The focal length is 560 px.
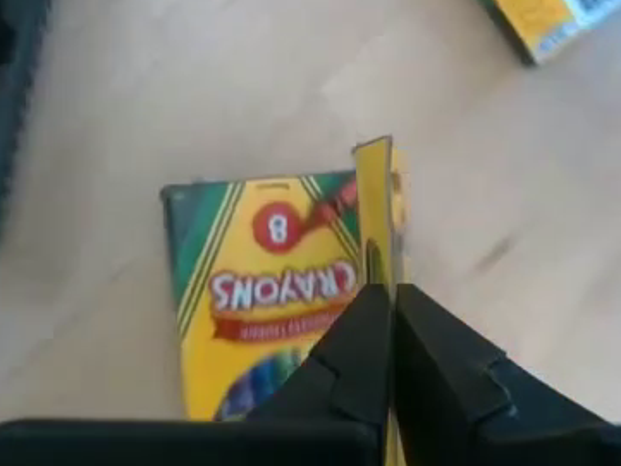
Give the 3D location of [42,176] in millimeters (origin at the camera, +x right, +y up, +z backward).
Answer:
(-90, 19, -189)

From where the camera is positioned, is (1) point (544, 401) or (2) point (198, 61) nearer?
(1) point (544, 401)

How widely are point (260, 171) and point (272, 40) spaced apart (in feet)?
0.168

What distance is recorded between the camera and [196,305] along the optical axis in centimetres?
18.5

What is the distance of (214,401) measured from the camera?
7.23 inches

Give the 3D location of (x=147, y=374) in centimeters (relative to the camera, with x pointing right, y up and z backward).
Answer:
(-5.5, -4.7, -19.1)

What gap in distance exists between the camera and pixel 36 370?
0.184m

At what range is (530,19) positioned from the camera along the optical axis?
0.226 meters

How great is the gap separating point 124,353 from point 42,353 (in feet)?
0.083

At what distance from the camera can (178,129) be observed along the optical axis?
200 millimetres

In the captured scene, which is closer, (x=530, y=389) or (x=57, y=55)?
(x=530, y=389)

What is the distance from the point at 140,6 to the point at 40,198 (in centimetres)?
7.7

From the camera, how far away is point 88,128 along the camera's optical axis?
19.3cm

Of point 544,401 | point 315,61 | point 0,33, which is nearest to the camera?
point 544,401

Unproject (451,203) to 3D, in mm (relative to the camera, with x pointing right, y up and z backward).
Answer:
(57, 12, -223)

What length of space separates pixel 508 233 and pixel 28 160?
7.17 inches

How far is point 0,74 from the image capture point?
0.599 feet

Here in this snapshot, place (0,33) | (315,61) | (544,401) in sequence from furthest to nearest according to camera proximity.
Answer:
(315,61), (0,33), (544,401)

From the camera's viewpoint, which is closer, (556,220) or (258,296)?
(258,296)

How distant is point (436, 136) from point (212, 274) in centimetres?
10.5

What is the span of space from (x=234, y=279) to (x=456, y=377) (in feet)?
0.420

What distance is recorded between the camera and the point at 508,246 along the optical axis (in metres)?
0.227

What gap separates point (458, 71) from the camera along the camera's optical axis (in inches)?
9.00
